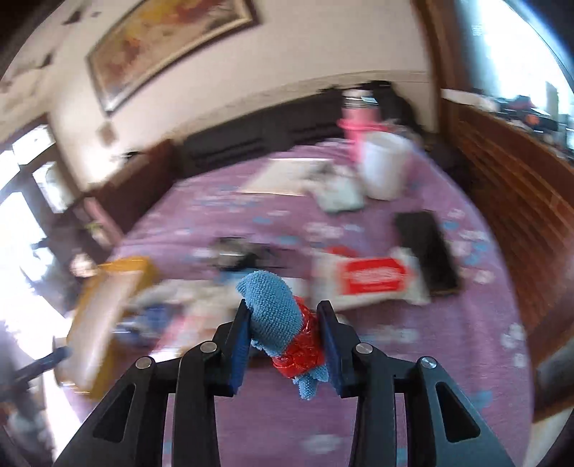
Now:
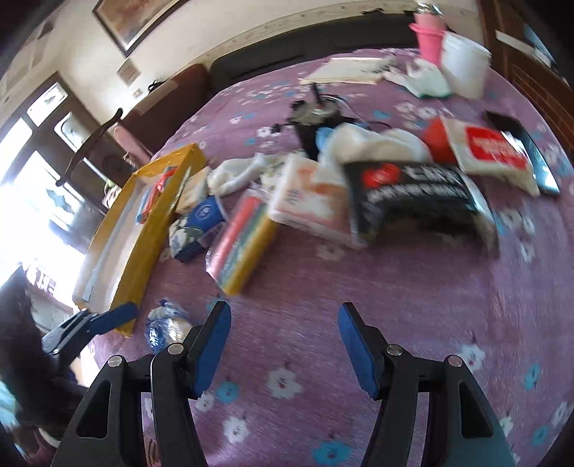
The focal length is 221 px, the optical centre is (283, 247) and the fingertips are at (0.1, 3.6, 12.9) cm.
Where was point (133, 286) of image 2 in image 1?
[103, 362]
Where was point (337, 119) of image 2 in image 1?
[242, 260]
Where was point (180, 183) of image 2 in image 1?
[135, 287]
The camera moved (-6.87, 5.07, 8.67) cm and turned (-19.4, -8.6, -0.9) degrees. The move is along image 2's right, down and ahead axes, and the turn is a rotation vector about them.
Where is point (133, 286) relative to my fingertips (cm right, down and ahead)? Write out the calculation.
In image 1: (103, 362)
Lens distortion: too large to triangulate
Estimated depth ~ 22.3 cm
Right of the camera ~ -18.4 cm
Down from the camera ~ 4.7 cm
From the fingertips = (right, down, depth) - fingertips = (-18.4, 4.7, 22.3) - (0.1, 3.6, 12.9) = (-18.5, 1.1, 9.4) cm
Between the fingers? no
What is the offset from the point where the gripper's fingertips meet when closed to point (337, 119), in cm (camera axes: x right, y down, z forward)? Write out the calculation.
In image 1: (242, 260)
Lens distortion: too large to triangulate
Estimated depth ~ 19.9 cm
Right of the camera ~ 5.6 cm
Down from the camera ~ -13.4 cm
From the fingertips = (right, down, depth) - fingertips = (5.6, -13.4, 19.9) - (0.1, 3.6, 12.9) = (5.5, -17.0, 7.0) cm
Between the fingers? no
